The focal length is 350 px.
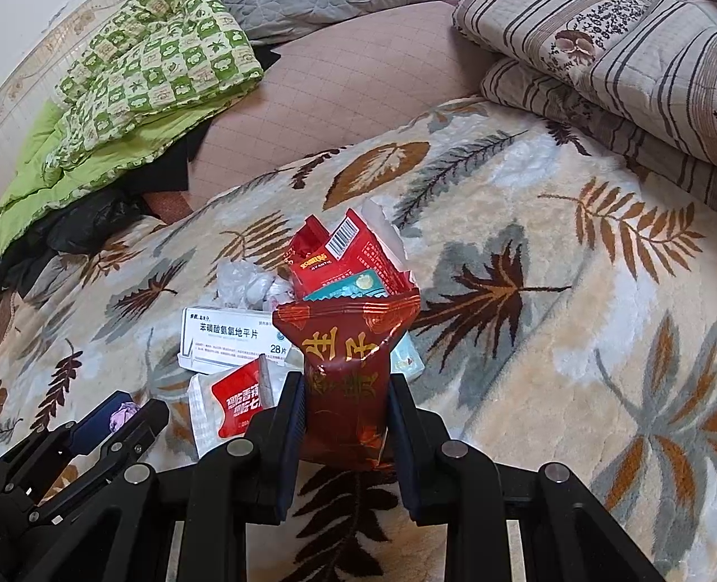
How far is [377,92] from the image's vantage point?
0.508 m

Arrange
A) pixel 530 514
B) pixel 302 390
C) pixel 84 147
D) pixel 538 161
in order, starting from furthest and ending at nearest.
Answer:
1. pixel 84 147
2. pixel 538 161
3. pixel 302 390
4. pixel 530 514

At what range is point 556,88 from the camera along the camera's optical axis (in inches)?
14.49

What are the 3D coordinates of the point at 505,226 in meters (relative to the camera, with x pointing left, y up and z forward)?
(-0.127, 0.056, 0.276)

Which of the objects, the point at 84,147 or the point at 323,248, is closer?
the point at 323,248

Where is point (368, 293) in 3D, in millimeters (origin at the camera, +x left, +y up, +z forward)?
(-6, -2, 214)

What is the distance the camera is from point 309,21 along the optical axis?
497mm

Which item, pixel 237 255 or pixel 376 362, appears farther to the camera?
pixel 237 255

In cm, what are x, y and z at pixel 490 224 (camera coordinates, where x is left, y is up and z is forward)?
(-11.6, 5.8, 28.3)

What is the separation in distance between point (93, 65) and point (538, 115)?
87.8 centimetres

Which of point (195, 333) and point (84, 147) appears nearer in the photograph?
point (195, 333)

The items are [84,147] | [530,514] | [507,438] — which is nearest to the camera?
[530,514]

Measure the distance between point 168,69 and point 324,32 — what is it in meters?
0.288

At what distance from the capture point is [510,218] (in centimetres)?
27.9

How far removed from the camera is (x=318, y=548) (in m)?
0.143

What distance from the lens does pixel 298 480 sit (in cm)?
17.9

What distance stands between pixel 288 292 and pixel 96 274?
45.4 centimetres

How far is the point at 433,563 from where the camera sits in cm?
12.4

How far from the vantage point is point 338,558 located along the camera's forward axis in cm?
13.6

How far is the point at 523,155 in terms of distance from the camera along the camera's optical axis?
33.6 cm

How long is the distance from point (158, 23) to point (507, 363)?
2.852 ft

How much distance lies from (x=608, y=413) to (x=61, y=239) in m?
0.749

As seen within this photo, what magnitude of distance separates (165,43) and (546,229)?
2.108 feet
